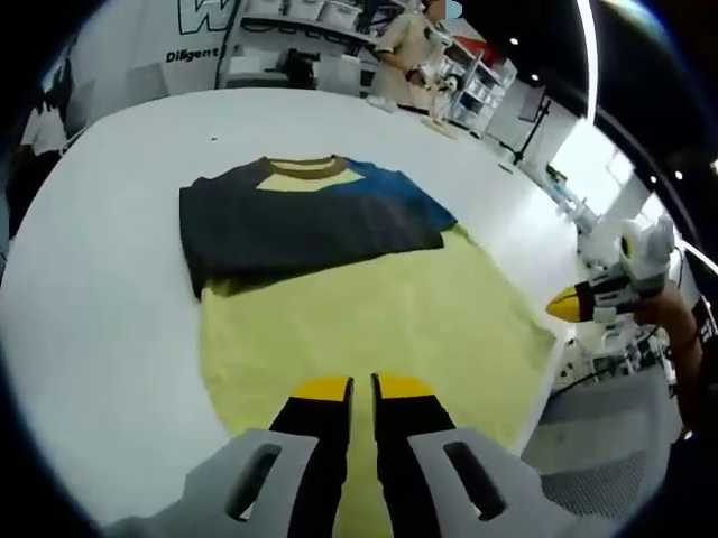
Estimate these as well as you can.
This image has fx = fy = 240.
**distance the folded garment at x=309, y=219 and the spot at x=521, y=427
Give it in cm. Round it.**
31 centimeters

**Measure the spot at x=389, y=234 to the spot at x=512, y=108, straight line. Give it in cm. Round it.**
524 centimeters

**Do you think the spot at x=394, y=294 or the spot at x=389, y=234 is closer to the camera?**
the spot at x=394, y=294

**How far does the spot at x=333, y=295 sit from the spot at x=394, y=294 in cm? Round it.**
6 centimeters

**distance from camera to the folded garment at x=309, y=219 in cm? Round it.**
24 centimeters

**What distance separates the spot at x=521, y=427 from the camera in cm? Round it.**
16 centimeters

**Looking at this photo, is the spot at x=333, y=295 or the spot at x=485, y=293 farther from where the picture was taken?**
the spot at x=485, y=293

